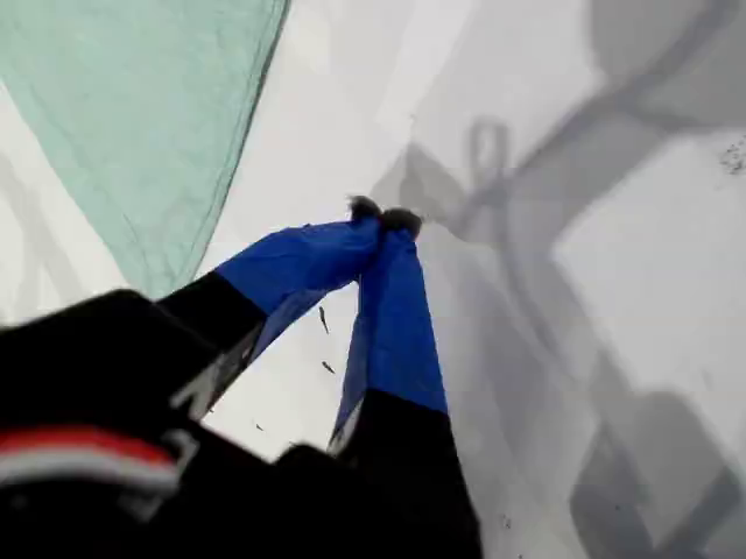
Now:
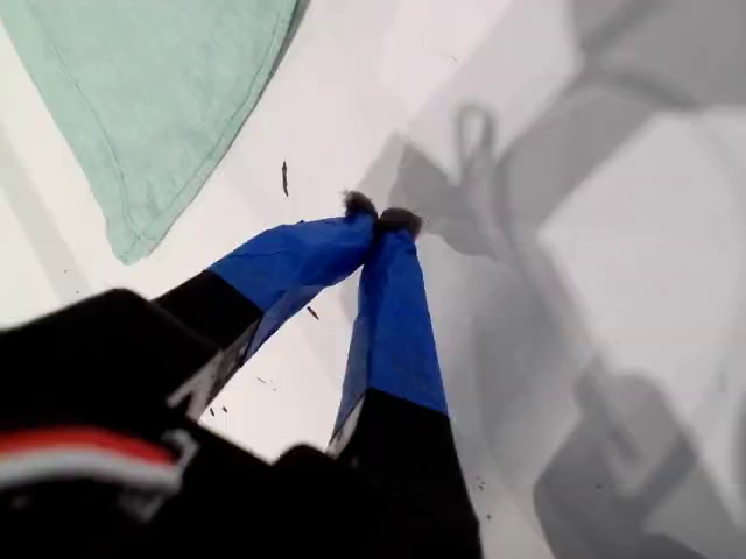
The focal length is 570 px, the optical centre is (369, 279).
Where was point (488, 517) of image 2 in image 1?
out of view
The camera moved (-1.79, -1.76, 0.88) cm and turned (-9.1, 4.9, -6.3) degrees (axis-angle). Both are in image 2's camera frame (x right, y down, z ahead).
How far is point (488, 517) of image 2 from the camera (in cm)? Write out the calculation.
In image 1: out of view, so can't triangulate
Depth by eye ≈ 20.2 cm
